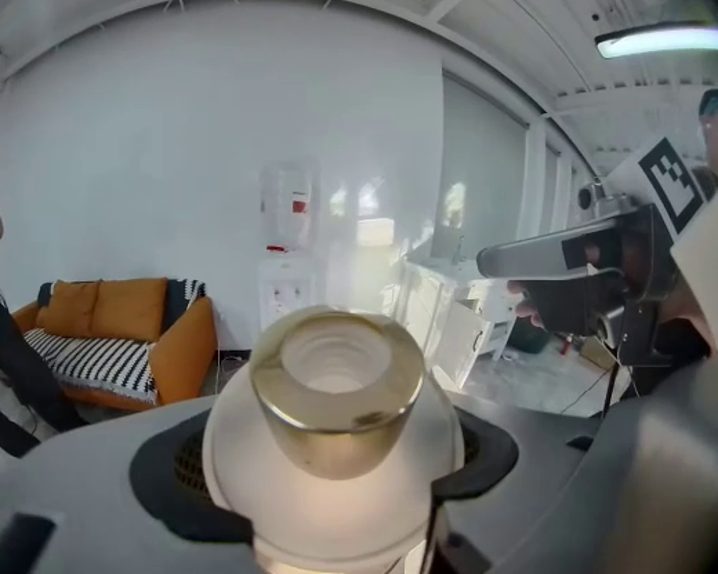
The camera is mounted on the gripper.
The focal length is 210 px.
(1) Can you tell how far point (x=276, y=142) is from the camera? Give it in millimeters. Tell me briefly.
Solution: From where the picture was taken, point (x=276, y=142) is about 1021 millimeters away.
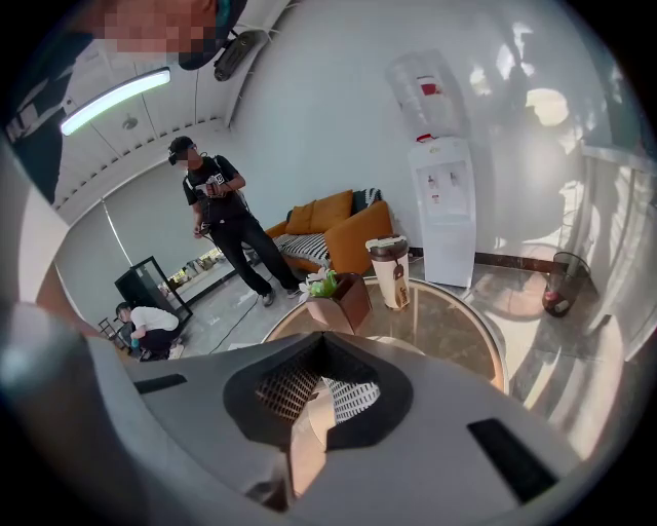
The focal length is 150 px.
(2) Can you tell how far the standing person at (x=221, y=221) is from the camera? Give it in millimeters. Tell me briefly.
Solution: From where the picture was taken, the standing person at (x=221, y=221) is about 1093 millimeters away.
